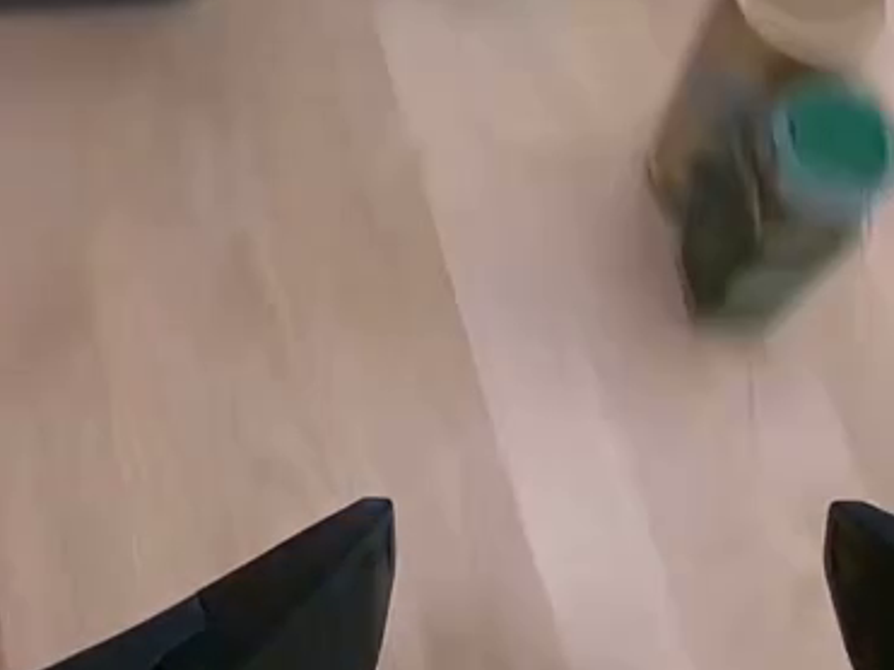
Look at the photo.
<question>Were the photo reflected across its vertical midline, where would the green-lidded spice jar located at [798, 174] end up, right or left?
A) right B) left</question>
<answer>B)</answer>
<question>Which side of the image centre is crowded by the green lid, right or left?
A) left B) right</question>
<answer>B)</answer>
